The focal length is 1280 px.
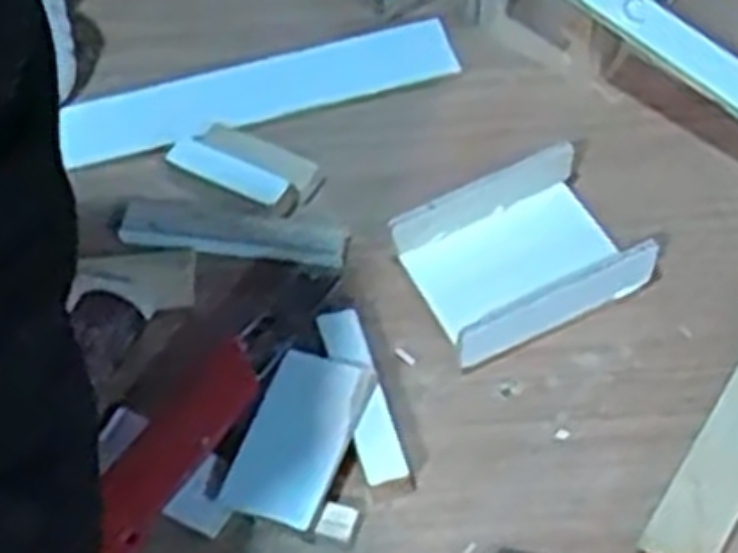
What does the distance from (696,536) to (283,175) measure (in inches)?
10.70

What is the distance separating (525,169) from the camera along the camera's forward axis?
2.068 ft

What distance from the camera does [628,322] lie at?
23.24 inches

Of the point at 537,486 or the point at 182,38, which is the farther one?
the point at 182,38

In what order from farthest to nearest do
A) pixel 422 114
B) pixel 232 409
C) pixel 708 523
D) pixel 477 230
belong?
pixel 422 114, pixel 477 230, pixel 232 409, pixel 708 523

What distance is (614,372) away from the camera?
578mm

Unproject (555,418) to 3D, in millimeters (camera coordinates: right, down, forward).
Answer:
(83, 64, 568)

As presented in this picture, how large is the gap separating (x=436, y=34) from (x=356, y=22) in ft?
0.156

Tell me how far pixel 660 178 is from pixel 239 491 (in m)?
0.271

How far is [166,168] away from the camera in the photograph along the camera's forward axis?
656mm

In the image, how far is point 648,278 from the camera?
60.2cm

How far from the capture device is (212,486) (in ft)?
1.784

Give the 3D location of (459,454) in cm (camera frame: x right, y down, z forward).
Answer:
(4.0, 7.8, 55.9)

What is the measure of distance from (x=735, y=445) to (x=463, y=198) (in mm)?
175

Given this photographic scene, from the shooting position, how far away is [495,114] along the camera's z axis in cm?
69.6

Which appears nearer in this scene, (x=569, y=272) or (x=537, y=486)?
(x=537, y=486)

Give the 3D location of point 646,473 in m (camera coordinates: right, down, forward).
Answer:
(0.120, 0.085, 0.545)

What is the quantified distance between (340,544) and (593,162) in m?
0.246

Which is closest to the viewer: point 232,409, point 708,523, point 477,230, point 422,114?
point 708,523

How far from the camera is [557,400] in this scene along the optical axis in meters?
0.572

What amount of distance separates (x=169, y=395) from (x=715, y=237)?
0.274 m

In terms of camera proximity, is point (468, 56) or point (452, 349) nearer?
point (452, 349)

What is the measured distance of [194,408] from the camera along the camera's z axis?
0.563 m
